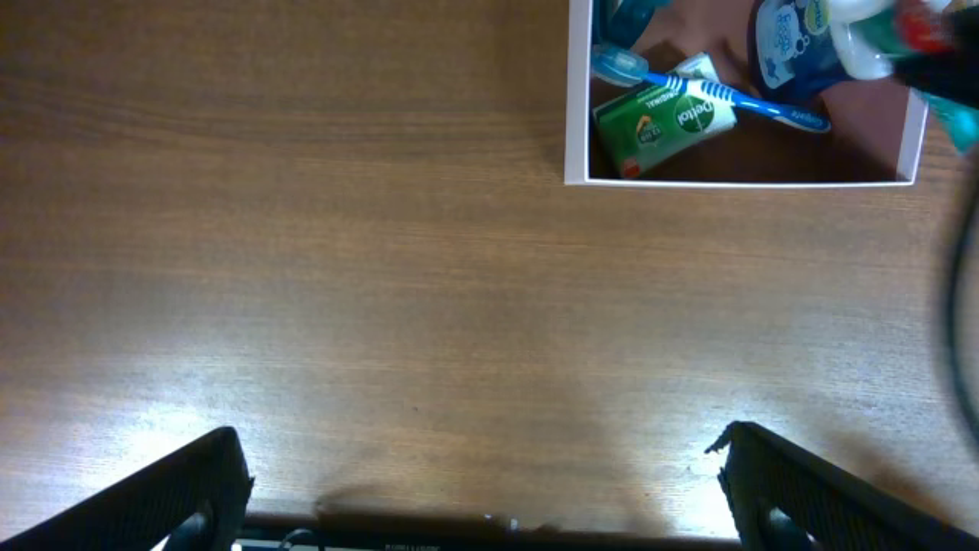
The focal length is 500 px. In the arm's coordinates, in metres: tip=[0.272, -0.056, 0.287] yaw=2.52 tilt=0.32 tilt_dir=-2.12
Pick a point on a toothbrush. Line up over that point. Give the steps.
Toothbrush: at (620, 68)
Where the gripper would land: (498, 269)
Error right in the image ≈ 0.079 m
Error up in the image ≈ 0.139 m
Image right, in the arm's axes = (cos(yaw), sin(yaw)) = (cos(2.52), sin(2.52)) = (-0.813, 0.582)
Image up, in the arm's axes = (-sin(yaw), cos(yaw)) = (-0.582, -0.813)
Move = error right × image right + error up × image up = 0.079 × (-0.813, 0.582) + 0.139 × (-0.582, -0.813) = (-0.145, -0.067) m
Target = tip + move = (0.272, -0.056) + (-0.145, -0.067) = (0.127, -0.123) m
Distance to move = √((-0.145)² + (-0.067)²) = 0.160 m
Lined up before the move (within 0.02 m)? 0.160 ≥ 0.02, so no
